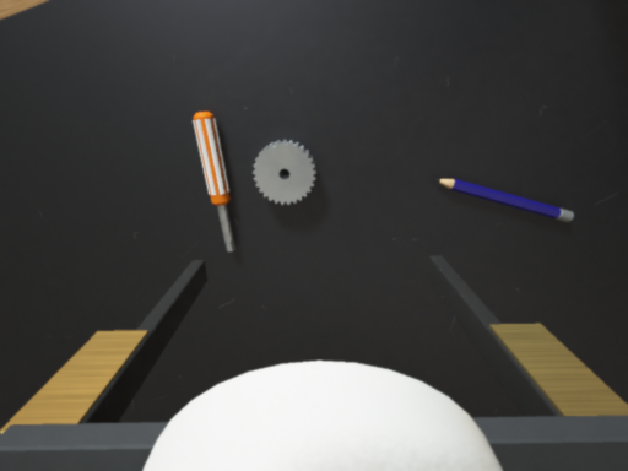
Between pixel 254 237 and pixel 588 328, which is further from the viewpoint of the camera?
pixel 588 328

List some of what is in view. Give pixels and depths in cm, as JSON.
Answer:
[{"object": "screwdriver", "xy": [214, 169], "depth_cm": 25.9}, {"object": "pencil", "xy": [507, 199], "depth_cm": 27.7}, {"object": "gear", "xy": [288, 161], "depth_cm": 25.3}]

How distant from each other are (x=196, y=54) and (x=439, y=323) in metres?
0.32

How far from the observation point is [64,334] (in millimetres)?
331

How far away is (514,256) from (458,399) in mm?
174

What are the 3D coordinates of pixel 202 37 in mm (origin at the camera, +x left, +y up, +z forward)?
(80, 143, 240)

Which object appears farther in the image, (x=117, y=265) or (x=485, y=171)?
(x=117, y=265)

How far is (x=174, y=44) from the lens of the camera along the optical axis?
9.50 inches

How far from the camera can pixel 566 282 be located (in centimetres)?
31.6

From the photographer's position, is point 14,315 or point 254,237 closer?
point 254,237

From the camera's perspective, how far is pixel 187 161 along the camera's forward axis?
0.890 ft

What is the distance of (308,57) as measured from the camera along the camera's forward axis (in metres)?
0.24

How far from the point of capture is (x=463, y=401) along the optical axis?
0.37 meters

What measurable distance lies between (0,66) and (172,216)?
159 millimetres

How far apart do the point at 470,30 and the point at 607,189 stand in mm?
181

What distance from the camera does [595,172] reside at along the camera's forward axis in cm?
27.8

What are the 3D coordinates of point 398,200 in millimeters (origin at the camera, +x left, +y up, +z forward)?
(-72, 30, 285)

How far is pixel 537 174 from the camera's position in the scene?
0.914 ft
